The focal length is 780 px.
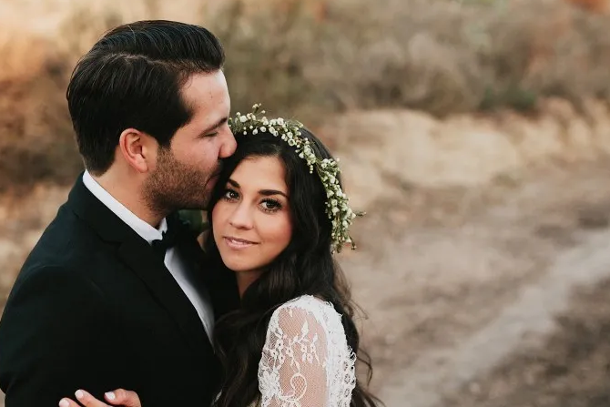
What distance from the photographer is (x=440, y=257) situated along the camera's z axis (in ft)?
27.4

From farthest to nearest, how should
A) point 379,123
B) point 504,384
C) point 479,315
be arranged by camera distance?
point 379,123
point 479,315
point 504,384

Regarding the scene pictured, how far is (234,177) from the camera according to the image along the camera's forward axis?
2.73 m

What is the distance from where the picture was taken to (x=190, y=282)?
2.80 meters

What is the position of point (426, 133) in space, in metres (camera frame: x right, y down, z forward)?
(1.73, -0.99, 11.10)

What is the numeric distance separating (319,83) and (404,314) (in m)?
4.35

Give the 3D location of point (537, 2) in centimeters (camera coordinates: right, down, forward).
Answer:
(457, -394, 1552)

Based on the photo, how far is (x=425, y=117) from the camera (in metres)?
11.4

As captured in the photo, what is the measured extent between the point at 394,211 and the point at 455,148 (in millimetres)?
2319

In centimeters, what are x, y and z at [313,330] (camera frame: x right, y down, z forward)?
(3, 39, 238)

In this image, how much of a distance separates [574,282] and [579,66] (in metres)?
7.71

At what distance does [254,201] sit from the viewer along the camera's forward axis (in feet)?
8.87

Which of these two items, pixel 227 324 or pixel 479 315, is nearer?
pixel 227 324

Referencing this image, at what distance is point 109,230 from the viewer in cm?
237

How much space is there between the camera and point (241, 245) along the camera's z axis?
2.68 m

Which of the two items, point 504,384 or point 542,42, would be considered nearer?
point 504,384

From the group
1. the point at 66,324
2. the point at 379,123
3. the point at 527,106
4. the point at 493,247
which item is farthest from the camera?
the point at 527,106

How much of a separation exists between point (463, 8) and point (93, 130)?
509 inches

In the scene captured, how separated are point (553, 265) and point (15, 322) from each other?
7.28m

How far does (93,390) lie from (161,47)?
108 cm

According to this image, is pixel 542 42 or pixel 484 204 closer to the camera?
pixel 484 204

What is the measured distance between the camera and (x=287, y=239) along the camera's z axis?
275 centimetres

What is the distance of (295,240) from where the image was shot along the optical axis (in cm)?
280
